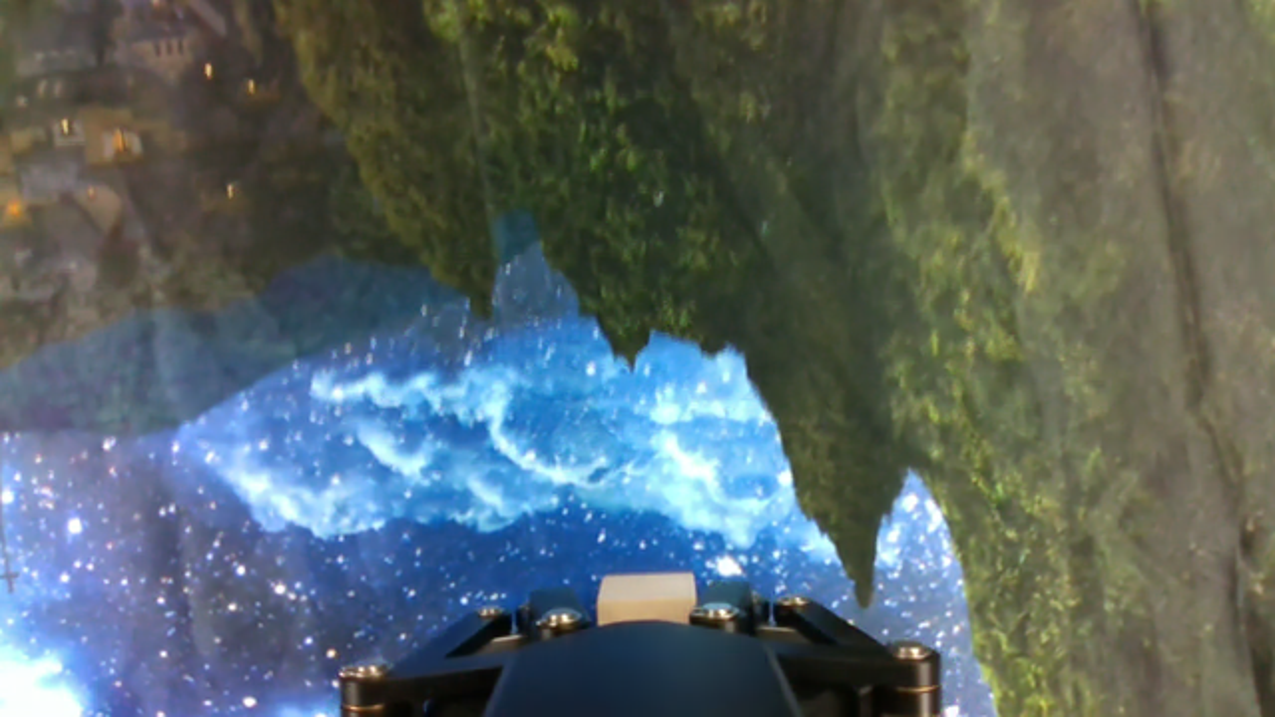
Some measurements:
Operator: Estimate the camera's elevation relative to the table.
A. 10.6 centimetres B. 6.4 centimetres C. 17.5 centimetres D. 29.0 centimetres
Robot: D
